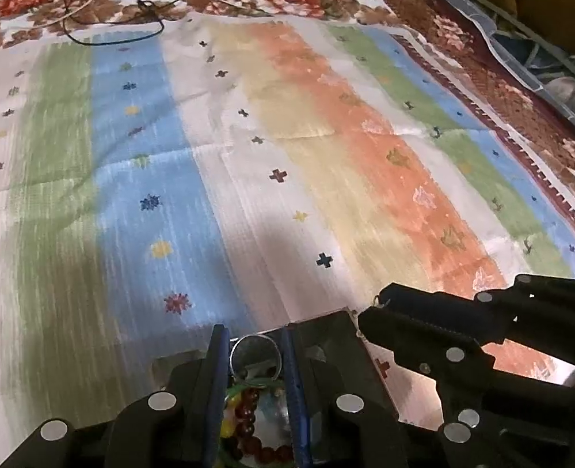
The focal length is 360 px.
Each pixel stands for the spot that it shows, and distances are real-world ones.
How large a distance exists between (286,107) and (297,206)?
0.606ft

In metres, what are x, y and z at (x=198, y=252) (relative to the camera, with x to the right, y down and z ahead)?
(-0.082, 0.017, 0.320)

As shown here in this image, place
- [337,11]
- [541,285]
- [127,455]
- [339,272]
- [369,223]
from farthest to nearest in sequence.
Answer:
[337,11], [369,223], [339,272], [541,285], [127,455]

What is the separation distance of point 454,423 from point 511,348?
13.96 inches

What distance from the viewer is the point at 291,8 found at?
29.32 inches

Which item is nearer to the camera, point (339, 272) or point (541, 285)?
point (541, 285)

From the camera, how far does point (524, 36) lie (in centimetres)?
86.6

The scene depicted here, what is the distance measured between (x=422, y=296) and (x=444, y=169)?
415 mm

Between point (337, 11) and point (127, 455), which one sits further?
point (337, 11)

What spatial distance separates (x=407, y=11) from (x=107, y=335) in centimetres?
113.7

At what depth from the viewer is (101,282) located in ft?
0.906

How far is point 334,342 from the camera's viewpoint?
241 millimetres

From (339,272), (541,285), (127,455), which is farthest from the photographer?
(339,272)

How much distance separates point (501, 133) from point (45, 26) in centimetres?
99.6

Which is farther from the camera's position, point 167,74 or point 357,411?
point 167,74

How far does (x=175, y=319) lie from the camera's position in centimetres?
27.7

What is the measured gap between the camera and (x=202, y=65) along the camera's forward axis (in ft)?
1.682

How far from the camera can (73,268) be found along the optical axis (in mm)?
276

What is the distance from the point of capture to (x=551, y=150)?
679 mm

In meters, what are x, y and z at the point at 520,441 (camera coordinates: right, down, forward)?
(0.070, 0.058, 0.073)

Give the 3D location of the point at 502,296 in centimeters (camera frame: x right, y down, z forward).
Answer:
(9.5, 2.6, 13.3)

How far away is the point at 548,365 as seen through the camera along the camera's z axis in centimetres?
33.3

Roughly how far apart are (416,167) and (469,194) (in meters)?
0.094
